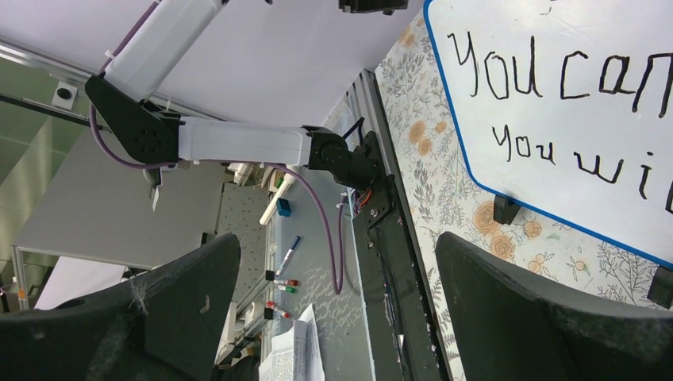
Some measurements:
1. Is the whiteboard at pixel (599, 117) positioned less than 400 mm from the arm's fingertips? Reply YES or NO.
YES
